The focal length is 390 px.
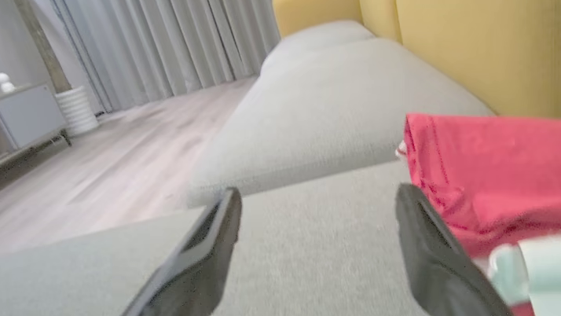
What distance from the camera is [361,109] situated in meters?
0.690

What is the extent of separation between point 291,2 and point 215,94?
1051 millimetres

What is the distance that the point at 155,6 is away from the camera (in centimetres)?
360.4

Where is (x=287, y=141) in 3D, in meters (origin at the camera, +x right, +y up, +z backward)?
(0.012, 0.029, -0.666)

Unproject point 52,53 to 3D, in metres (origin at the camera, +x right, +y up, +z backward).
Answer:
(-1.774, 0.818, -3.168)

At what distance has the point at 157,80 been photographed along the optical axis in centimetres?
385.6

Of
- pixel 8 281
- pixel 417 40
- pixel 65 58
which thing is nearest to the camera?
pixel 8 281

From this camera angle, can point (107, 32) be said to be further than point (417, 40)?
Yes

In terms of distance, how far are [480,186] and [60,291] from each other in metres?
0.372

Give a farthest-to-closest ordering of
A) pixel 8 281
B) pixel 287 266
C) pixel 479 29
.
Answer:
pixel 479 29 > pixel 8 281 > pixel 287 266

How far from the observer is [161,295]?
0.076 meters

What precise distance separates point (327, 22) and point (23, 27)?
8.069ft

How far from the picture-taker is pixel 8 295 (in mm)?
401

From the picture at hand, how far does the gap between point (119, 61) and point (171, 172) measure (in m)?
2.473

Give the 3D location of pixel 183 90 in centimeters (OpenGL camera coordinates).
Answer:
(-93.3, 65.1, -386.7)

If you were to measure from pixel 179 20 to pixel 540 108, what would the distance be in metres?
3.554

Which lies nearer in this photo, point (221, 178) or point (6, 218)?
point (221, 178)

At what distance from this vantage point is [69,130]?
127.60 inches

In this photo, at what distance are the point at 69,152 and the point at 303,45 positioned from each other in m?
1.929

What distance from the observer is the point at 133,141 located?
8.476 ft

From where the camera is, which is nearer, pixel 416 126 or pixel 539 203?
pixel 539 203

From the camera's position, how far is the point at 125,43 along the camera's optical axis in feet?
12.326

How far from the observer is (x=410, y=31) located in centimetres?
130.5
